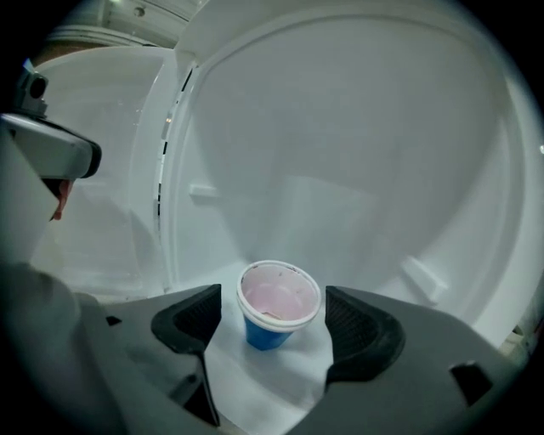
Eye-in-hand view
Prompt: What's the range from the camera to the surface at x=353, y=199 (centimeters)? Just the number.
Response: 15.9

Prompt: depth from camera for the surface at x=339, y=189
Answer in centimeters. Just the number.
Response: 16.7

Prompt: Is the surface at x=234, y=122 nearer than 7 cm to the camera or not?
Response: no

